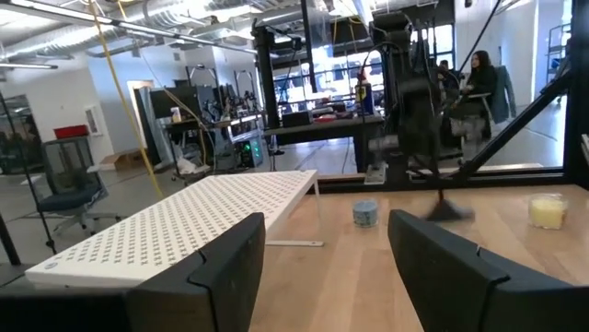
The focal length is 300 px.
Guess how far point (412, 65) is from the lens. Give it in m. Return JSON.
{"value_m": 0.60}

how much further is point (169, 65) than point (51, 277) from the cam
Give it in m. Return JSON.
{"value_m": 4.77}

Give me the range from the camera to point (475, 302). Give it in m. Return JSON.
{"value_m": 0.06}

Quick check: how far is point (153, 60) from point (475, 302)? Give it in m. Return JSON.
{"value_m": 5.79}

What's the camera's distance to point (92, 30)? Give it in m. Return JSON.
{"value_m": 4.71}

